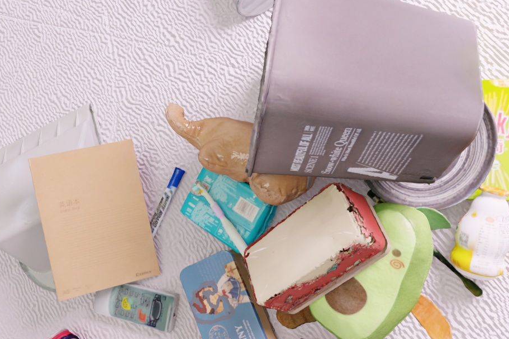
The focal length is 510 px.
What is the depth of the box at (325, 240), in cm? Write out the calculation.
Edge pixels: (253, 292), (375, 211)
Physical size ≈ 17.4 cm
Apparent size = √((375 - 253)² + (292 - 211)²) = 146 px
Distance from the camera = focal length · physical size / apparent size = 510 · 17.4 / 146 = 60.8 cm
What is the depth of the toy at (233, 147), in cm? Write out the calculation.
Edge pixels: (166, 107), (309, 188)
Physical size ≈ 22.7 cm
Apparent size = √((309 - 166)² + (188 - 107)²) = 164 px
Distance from the camera = focal length · physical size / apparent size = 510 · 22.7 / 164 = 70.6 cm
